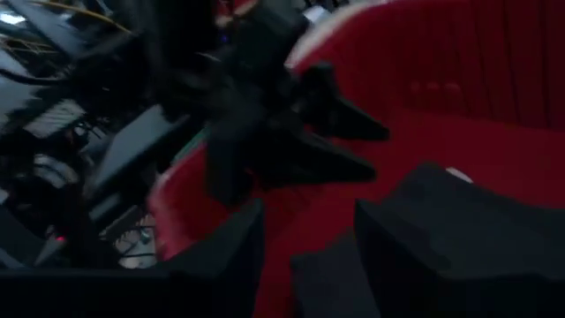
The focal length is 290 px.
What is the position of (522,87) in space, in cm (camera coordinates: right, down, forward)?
(28.3, -8.8, 34.3)

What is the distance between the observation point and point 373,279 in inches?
3.51

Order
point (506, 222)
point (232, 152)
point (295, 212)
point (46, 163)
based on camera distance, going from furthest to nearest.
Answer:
1. point (295, 212)
2. point (46, 163)
3. point (506, 222)
4. point (232, 152)

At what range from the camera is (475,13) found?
32.7 cm

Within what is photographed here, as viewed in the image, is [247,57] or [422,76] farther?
[422,76]

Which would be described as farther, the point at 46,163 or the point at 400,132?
the point at 400,132

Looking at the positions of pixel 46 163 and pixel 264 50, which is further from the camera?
pixel 46 163

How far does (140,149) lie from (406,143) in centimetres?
82.3

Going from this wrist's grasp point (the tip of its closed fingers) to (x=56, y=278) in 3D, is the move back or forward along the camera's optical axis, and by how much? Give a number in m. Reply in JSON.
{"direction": "back", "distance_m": 0.073}

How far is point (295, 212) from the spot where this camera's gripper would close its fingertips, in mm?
384

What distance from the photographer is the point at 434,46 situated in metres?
0.394

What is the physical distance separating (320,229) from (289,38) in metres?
0.316

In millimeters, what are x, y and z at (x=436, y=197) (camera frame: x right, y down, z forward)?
(186, 44, 355)

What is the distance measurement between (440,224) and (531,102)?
18.8cm

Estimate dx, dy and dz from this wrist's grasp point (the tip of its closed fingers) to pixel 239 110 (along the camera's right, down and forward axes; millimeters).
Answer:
(-39, -50, 70)

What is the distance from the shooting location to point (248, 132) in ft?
0.553

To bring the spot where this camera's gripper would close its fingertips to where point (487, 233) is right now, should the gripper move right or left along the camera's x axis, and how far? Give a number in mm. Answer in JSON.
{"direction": "right", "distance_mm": 194}

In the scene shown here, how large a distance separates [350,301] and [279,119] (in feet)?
0.752

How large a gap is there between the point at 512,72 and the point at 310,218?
33.0cm

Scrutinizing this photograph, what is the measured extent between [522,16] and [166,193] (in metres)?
0.439

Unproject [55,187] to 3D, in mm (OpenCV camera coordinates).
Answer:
(-318, 36, 397)

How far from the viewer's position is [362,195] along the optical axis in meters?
0.446

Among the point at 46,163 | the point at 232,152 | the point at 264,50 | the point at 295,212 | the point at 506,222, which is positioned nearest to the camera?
the point at 232,152

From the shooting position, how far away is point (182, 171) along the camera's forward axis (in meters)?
0.384

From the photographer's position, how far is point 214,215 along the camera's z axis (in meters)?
0.411

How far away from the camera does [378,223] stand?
3.33 inches

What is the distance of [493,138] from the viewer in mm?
388
